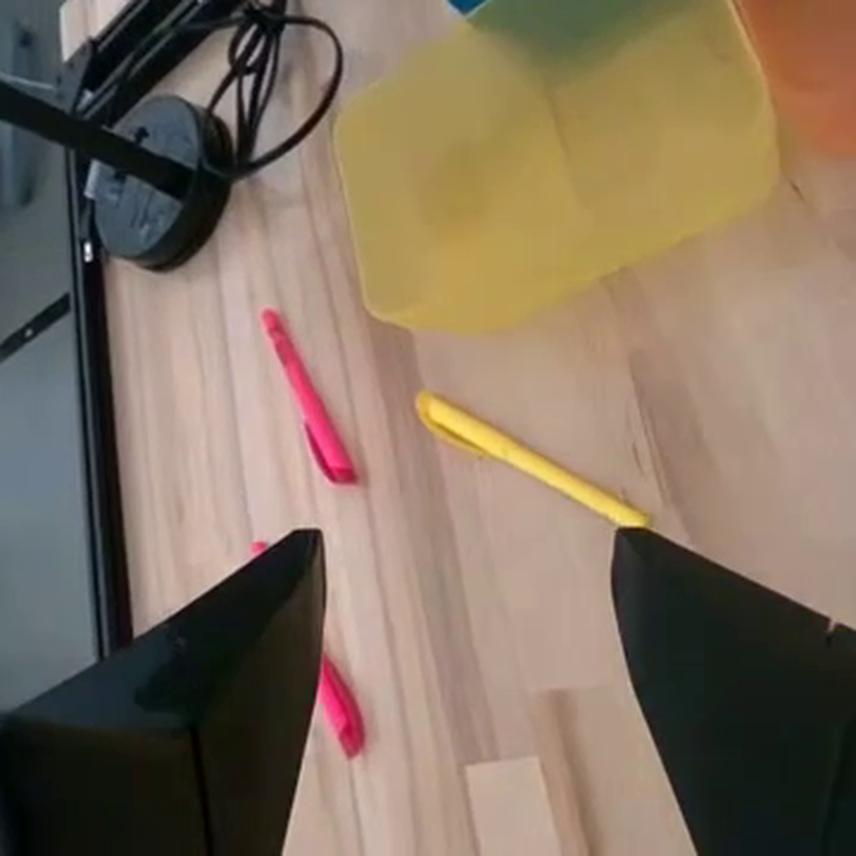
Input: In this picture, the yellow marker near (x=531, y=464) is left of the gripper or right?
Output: right
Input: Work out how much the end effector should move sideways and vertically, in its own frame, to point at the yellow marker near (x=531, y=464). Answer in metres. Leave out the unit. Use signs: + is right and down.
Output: [0.048, 0.082]
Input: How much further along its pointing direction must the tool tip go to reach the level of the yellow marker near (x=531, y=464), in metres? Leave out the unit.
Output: 0.242
